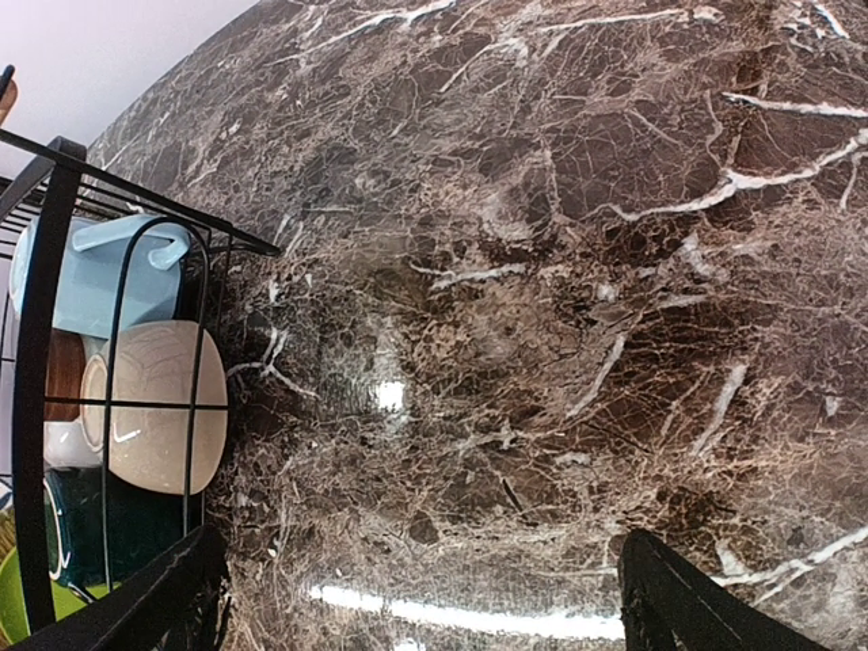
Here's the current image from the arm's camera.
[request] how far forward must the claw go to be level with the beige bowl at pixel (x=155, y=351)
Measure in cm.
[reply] 14.0 centimetres
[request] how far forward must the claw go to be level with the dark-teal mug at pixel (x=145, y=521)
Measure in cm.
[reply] 10.6 centimetres
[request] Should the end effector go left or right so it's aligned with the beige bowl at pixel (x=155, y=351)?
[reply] left
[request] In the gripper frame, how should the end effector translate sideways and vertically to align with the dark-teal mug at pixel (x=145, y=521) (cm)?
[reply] left 18.0 centimetres, down 13.3 centimetres
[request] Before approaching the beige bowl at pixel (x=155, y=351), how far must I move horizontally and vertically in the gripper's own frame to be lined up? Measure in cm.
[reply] left 15.0 centimetres, down 2.5 centimetres
